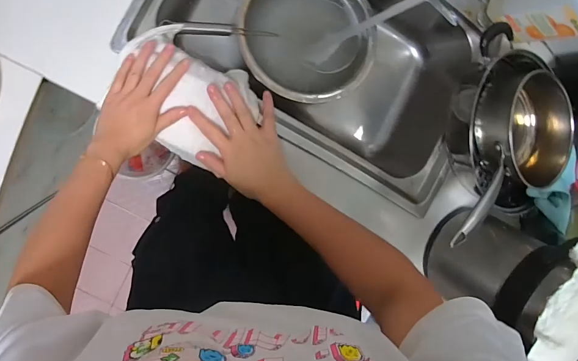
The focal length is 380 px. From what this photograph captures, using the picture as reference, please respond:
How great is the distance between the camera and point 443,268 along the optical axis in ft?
1.925

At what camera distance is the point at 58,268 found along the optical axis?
0.314 m

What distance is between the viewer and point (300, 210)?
448mm

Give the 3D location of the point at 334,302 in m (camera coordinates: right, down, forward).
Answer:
(0.066, 0.166, 0.494)

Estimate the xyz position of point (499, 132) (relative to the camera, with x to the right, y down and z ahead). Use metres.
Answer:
(0.363, -0.078, 0.560)

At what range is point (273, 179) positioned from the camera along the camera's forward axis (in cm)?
48.2

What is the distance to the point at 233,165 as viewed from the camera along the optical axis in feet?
1.675

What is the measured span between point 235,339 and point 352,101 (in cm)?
70.4

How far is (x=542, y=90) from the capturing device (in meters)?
0.583

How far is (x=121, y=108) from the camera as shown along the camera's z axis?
1.508ft

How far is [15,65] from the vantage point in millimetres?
437

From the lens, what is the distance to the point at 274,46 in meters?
0.676

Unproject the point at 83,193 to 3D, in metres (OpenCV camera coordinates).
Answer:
(-0.225, 0.015, 0.368)
